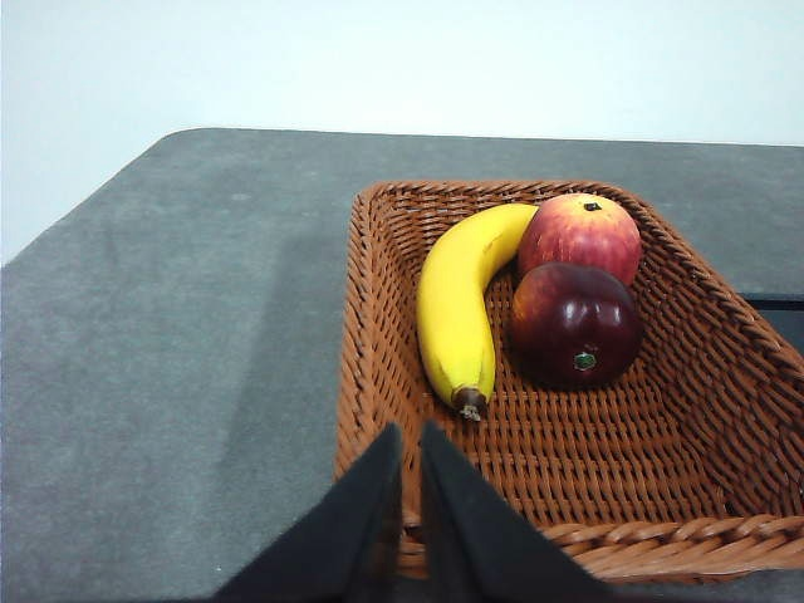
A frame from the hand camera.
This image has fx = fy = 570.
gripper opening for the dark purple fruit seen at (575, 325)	0.062 m.
